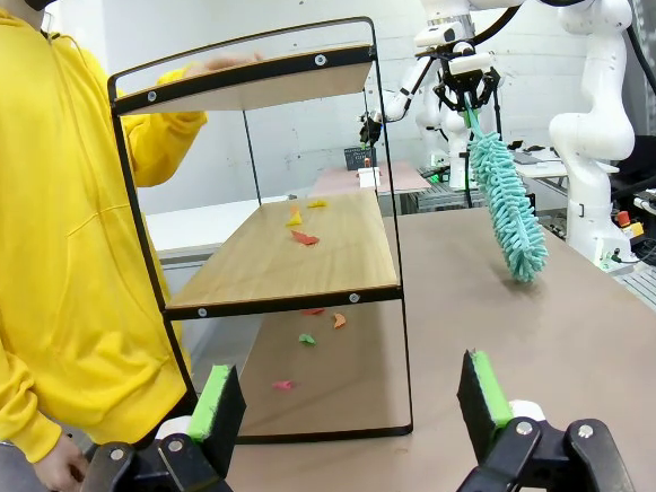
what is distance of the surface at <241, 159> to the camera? 3.66 m
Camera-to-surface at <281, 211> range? 0.64 m
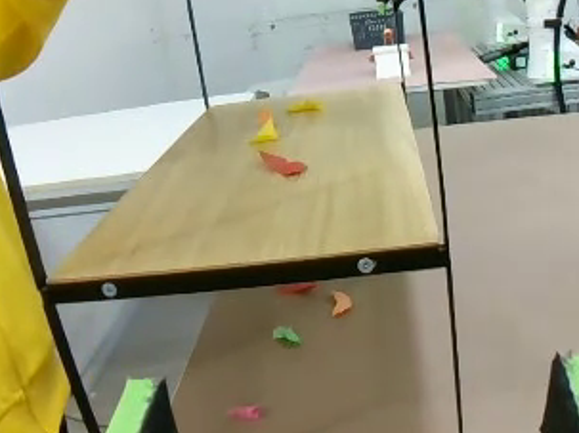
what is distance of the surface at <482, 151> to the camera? 0.95 m
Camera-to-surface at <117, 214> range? 0.43 m
